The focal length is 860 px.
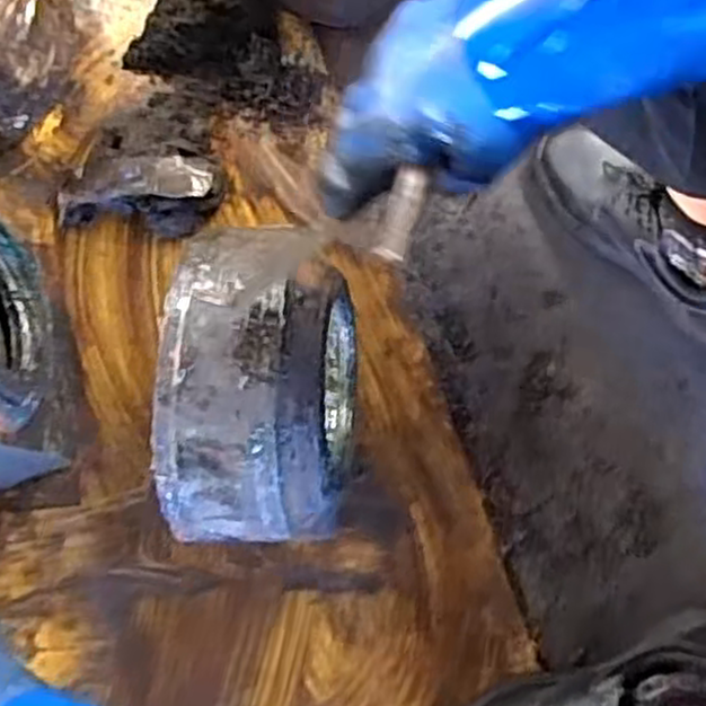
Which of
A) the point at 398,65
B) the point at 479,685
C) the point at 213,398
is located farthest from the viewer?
the point at 479,685

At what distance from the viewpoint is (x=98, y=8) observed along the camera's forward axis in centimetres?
90.5

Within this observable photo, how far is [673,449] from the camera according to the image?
732mm

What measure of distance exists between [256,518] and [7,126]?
0.50m

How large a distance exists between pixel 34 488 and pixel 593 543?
488 mm

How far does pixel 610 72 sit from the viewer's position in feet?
1.09

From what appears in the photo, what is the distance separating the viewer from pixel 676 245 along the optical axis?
67.2 centimetres

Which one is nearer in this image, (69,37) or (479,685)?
(479,685)

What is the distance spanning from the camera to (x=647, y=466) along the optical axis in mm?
743

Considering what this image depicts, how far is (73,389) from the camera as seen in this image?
82.5 centimetres

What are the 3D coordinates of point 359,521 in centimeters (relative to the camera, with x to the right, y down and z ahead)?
(0.8, 13.8, 77.3)

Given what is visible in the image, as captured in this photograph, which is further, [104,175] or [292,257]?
[104,175]

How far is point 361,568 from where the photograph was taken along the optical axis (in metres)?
0.76

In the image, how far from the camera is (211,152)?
0.84 meters

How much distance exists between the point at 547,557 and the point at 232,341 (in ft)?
1.12

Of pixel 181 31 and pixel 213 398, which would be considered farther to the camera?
pixel 181 31

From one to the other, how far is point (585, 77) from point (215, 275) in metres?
0.33

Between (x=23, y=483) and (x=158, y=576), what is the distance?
0.15 metres

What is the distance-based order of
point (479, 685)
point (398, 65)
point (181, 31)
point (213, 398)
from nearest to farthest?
point (398, 65)
point (213, 398)
point (479, 685)
point (181, 31)

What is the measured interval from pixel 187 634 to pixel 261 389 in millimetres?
306

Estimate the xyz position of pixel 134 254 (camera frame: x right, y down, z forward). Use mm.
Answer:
(-213, -101, 867)

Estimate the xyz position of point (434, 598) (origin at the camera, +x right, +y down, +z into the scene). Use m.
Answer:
(0.070, 0.195, 0.750)

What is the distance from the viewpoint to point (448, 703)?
736 millimetres
